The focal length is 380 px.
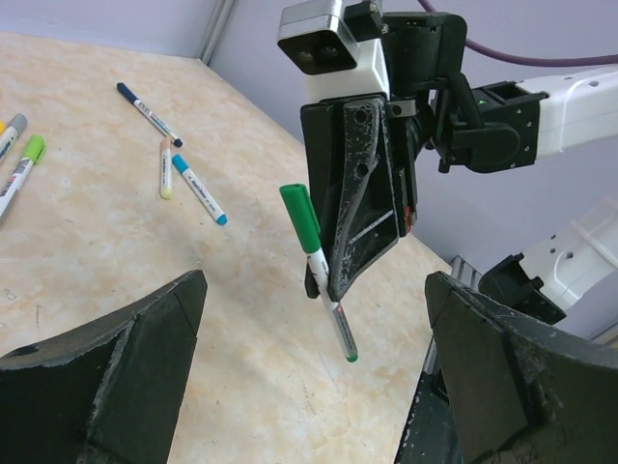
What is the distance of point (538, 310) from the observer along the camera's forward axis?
413 millimetres

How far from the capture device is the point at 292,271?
0.461m

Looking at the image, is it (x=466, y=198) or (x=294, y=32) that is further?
(x=466, y=198)

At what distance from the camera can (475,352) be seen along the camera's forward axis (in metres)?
0.102

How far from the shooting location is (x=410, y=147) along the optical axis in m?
0.255

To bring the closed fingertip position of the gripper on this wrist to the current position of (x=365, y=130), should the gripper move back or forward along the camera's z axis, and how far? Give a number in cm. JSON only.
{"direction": "forward", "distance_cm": 8.2}

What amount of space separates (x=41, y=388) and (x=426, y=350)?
48.4 centimetres

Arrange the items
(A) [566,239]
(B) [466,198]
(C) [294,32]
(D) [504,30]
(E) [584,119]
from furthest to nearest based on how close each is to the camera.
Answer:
(B) [466,198] > (D) [504,30] > (A) [566,239] > (E) [584,119] > (C) [294,32]

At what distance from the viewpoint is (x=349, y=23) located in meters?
0.219

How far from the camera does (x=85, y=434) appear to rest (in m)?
0.073

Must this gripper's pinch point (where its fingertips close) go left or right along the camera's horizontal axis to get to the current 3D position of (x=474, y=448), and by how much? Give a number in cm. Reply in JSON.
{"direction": "right", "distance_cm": 4.3}

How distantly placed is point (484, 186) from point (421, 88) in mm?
496

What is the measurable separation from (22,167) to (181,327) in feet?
1.064

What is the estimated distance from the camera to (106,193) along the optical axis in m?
0.388

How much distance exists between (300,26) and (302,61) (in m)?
0.025

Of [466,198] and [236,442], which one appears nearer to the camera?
[236,442]

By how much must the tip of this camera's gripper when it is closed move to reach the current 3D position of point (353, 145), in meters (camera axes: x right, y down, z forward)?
(0.024, -0.073, 0.086)

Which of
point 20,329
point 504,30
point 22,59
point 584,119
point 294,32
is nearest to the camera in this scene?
point 294,32

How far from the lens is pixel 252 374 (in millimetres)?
325

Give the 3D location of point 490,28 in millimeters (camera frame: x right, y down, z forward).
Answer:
(301, -348, 638)

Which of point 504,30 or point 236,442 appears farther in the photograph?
point 504,30

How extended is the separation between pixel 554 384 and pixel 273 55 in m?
0.863

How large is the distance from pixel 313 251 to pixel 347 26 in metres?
0.134

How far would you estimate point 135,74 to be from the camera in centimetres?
62.1

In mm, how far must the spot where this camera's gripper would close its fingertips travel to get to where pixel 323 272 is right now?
71

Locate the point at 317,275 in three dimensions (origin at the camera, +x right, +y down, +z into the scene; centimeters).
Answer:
(0.2, 2.5, 22.2)

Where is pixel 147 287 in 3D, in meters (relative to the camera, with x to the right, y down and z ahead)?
(-0.148, 0.049, 0.333)
